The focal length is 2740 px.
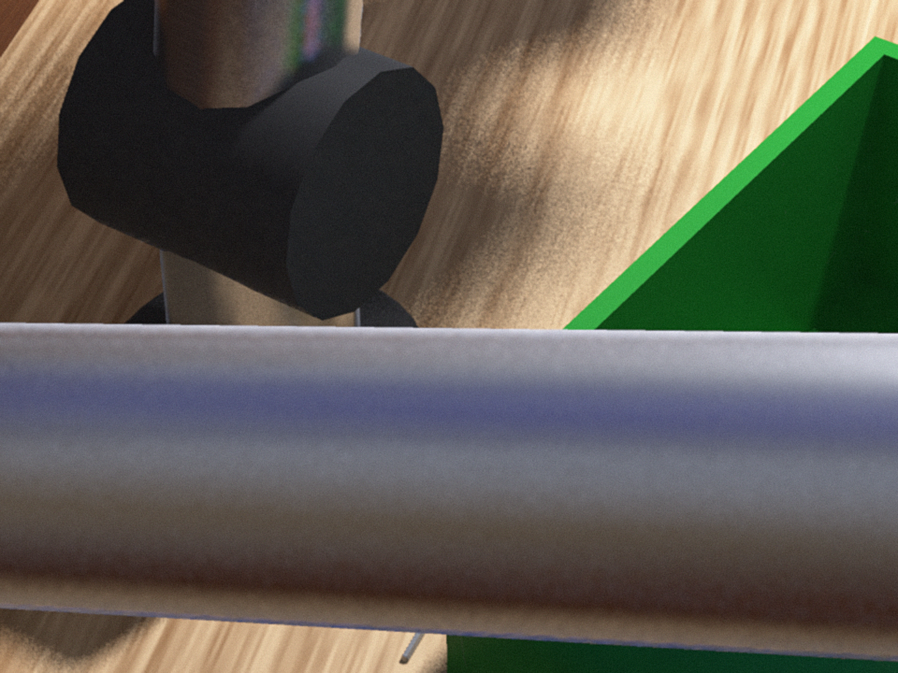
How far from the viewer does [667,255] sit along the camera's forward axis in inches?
39.55

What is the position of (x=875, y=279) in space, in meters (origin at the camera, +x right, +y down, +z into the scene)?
(0.183, -0.024, 1.173)

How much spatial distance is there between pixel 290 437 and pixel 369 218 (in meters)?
0.518

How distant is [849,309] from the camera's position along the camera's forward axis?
1.163 m

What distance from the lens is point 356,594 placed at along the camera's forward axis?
501 millimetres

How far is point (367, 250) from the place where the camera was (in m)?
1.020

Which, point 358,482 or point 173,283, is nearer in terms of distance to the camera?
point 358,482

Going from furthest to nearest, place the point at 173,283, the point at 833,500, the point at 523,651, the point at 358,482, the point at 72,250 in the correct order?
the point at 72,250, the point at 173,283, the point at 523,651, the point at 358,482, the point at 833,500

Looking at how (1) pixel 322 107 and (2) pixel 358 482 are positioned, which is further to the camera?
(1) pixel 322 107

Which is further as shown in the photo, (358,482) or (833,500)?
(358,482)

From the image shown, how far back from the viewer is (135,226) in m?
1.019

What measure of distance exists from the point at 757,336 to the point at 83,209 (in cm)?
58.0

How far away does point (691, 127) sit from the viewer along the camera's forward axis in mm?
1271

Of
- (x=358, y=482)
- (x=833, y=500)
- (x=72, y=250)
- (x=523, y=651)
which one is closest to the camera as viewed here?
(x=833, y=500)

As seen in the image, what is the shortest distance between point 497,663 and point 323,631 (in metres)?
0.079

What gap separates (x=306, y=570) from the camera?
0.501 m

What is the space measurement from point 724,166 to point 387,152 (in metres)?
0.284

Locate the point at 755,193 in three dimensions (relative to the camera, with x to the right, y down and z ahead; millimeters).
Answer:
(117, -55, 1047)

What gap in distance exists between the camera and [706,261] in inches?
40.68

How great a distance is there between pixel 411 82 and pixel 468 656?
210mm

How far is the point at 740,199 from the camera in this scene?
40.85 inches

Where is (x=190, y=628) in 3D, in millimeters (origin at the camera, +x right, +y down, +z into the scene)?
(-97, 110, 1028)

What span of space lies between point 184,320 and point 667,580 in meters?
0.595
